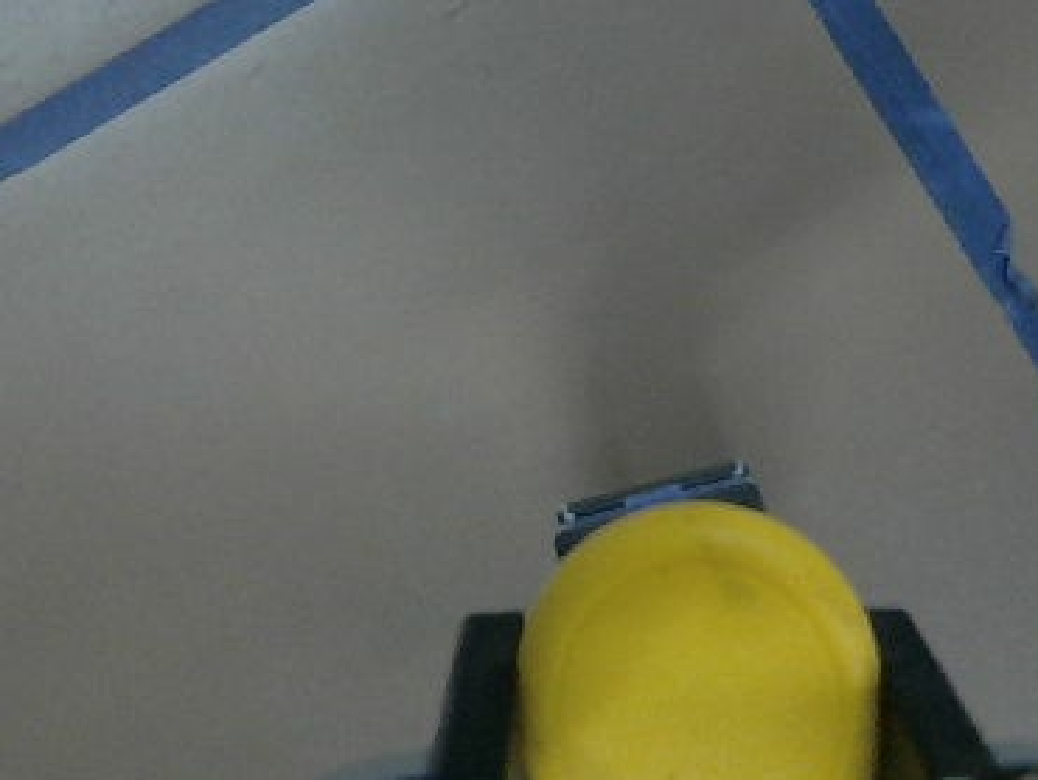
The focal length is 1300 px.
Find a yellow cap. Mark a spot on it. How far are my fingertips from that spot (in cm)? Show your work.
Where the fingertips would meet: pixel (686, 698), depth ≈ 16.0 cm
Yellow cap: pixel (699, 646), depth ≈ 13.9 cm
Forward = object depth - fingertip depth = 13.9 - 16.0 = -2.1 cm
Right of the fingertips ≈ 0.0 cm
Down from the fingertips ≈ -1.3 cm
Total distance = √(forward² + right² + down²) = √((-2.1)² + 0.0² + (-1.3)²) = 2.5 cm
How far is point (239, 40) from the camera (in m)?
0.247
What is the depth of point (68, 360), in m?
0.246
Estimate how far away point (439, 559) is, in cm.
23.7
